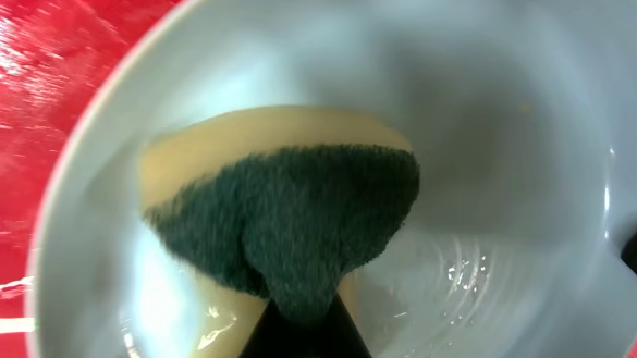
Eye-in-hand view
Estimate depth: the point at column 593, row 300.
0.13 m.
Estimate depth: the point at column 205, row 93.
0.08 m.
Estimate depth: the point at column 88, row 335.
0.09 m.
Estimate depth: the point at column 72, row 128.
0.08 m.
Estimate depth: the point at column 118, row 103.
0.08 m.
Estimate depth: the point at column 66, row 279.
0.09 m.
